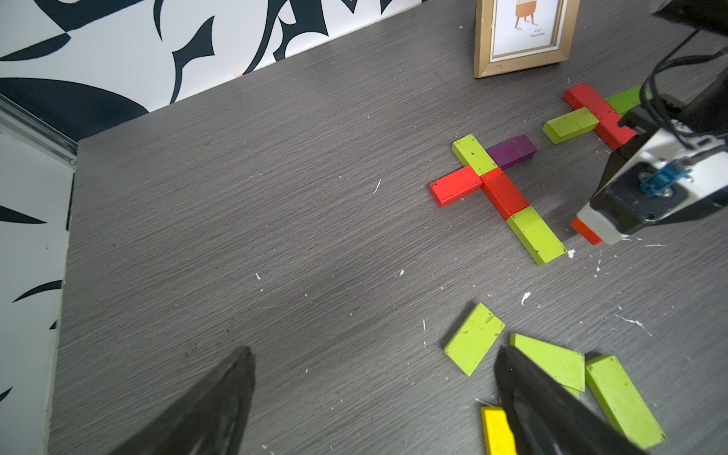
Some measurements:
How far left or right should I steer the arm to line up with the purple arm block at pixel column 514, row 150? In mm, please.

For the purple arm block at pixel column 514, row 150: 187 mm to the right.

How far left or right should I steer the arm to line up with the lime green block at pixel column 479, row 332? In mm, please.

For the lime green block at pixel column 479, row 332: 106 mm to the right.

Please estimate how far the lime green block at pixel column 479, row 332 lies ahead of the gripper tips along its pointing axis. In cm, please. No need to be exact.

Still 11 cm.

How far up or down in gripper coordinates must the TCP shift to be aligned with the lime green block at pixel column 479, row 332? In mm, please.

The up/down move of the end effector in its own frame that lines it up with the lime green block at pixel column 479, row 332 is 119 mm down.

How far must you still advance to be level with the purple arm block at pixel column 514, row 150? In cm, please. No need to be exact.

The purple arm block at pixel column 514, row 150: 27 cm.

